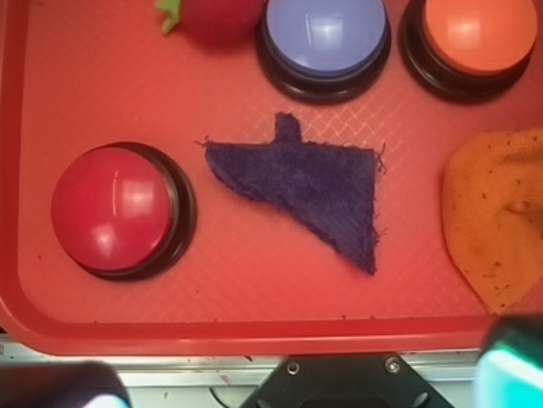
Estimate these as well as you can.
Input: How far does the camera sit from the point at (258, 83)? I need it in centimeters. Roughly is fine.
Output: 30
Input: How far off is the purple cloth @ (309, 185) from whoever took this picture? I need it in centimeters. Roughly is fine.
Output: 27
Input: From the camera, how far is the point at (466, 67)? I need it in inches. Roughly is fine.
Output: 10
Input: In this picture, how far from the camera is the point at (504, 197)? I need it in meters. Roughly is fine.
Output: 0.26
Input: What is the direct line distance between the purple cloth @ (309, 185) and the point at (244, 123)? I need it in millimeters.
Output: 64
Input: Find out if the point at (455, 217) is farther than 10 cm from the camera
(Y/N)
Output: Y.
